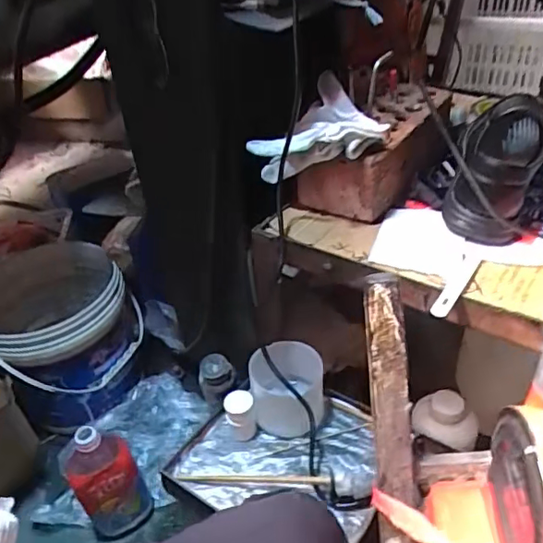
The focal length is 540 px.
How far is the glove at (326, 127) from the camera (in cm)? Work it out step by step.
Edge pixels: (264, 181), (351, 100)
Real size ≈ 13.4 cm
Apparent size = √((351 − 264)² + (181 − 100)²) = 119 px
Depth = focal length × real size ÷ apparent size = 540 × 13.4 ÷ 119 = 60.8 cm
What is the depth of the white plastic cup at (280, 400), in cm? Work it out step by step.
Edge pixels: (286, 341), (286, 438)
Real size ≈ 12.1 cm
Apparent size = 438 − 341 = 97 px
Depth = focal length × real size ÷ apparent size = 540 × 12.1 ÷ 97 = 67.4 cm
